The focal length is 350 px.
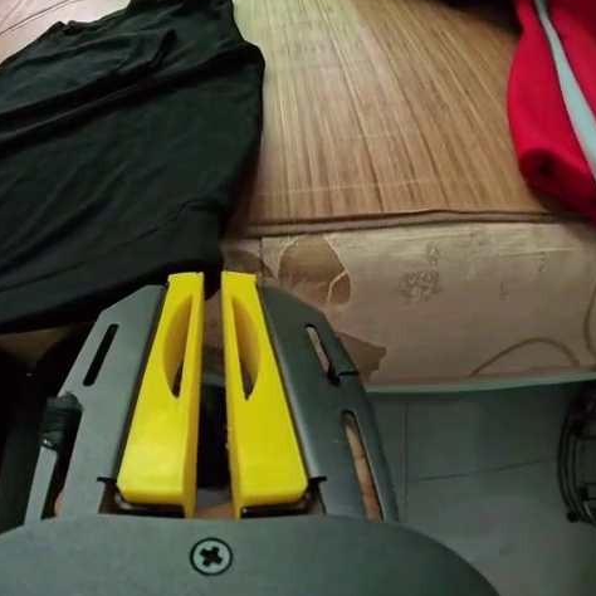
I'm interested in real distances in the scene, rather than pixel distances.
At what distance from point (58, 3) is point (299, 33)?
0.833 m

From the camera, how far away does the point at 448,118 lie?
0.389 meters

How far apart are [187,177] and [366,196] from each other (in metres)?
0.192

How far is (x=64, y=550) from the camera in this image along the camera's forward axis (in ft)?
0.126

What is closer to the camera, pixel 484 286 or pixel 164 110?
pixel 484 286

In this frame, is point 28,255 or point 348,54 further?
point 348,54

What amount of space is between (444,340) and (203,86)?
1.449ft

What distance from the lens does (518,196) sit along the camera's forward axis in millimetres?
346

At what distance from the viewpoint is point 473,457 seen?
0.800m

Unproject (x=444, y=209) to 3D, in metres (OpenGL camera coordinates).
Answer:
(0.148, 0.085, -0.336)

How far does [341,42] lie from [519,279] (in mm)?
411

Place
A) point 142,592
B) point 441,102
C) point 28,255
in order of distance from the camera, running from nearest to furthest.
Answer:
point 142,592 < point 28,255 < point 441,102

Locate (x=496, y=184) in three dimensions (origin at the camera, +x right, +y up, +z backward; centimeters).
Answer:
(22.2, 11.9, -35.2)

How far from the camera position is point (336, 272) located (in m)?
0.332

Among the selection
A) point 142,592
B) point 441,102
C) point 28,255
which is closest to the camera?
point 142,592

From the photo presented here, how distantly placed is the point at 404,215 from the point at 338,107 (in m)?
0.172

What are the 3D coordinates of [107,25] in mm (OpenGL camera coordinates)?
(-356, 566, -516)

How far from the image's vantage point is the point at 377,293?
0.333 m

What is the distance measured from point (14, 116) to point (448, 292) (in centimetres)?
68.9

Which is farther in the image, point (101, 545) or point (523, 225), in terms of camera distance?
point (523, 225)

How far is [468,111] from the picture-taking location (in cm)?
39.8

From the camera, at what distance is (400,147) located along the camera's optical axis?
0.370m

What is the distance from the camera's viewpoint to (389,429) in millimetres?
822
